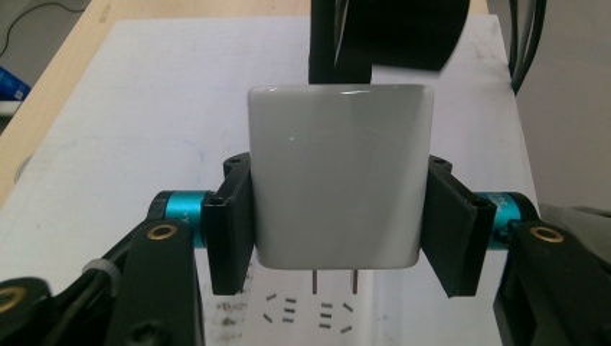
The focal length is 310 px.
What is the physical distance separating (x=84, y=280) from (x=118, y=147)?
1.085 ft

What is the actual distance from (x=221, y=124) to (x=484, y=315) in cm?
29.9

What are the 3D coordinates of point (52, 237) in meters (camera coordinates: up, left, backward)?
(-0.062, 0.247, -0.302)

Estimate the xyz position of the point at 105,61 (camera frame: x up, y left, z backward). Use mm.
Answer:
(154, 275, -427)

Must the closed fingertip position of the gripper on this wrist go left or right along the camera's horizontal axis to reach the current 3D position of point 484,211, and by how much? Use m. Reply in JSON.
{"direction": "right", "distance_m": 0.032}

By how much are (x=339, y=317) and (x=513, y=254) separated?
17.5 cm

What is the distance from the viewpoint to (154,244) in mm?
66

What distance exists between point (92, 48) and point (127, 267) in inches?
20.12

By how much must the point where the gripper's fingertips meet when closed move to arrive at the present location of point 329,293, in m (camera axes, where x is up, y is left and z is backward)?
(-0.082, -0.008, -0.118)

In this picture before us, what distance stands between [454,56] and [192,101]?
0.306m

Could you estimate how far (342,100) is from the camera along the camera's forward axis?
0.083 meters

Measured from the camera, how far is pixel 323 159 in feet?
0.285

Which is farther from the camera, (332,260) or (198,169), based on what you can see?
(198,169)

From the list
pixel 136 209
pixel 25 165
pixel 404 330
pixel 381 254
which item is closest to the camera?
pixel 381 254

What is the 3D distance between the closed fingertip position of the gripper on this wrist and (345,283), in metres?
0.141

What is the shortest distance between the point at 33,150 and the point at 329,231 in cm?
42.2

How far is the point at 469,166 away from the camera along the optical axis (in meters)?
0.286

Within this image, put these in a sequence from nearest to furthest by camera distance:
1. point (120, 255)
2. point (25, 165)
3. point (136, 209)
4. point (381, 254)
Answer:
point (120, 255), point (381, 254), point (136, 209), point (25, 165)

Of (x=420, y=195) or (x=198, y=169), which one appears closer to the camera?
(x=420, y=195)

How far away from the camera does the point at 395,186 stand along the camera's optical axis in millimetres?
89

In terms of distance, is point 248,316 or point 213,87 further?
point 213,87

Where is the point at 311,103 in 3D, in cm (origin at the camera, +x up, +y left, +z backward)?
(1.9, -0.2, -8.4)

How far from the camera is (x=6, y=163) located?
0.355 metres

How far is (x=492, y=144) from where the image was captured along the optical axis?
0.294 m

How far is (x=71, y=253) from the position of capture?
291 mm

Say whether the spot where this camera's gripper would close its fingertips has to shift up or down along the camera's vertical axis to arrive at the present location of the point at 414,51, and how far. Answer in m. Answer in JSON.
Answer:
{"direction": "up", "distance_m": 0.048}

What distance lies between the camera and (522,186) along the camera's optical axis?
10.65 inches
